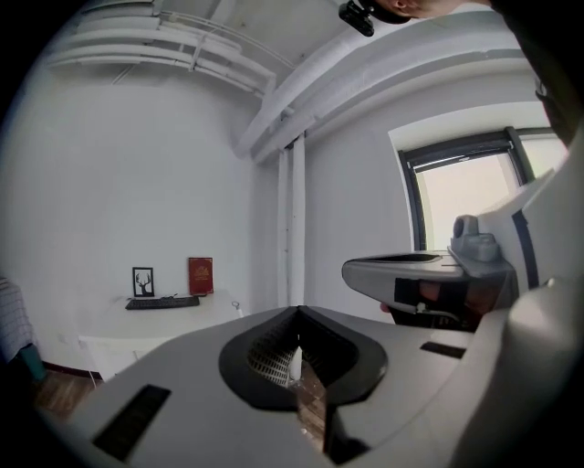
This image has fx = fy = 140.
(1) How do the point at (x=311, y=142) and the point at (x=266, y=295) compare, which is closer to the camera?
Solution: I'd say the point at (x=311, y=142).
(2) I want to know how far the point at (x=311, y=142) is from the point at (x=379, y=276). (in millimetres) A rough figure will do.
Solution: It comes to 1304 mm.
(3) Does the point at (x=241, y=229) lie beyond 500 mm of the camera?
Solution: yes
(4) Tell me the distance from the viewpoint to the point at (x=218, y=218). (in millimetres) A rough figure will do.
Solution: Depth: 1027 mm.
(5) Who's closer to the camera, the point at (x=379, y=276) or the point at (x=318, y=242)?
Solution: The point at (x=379, y=276), I think.
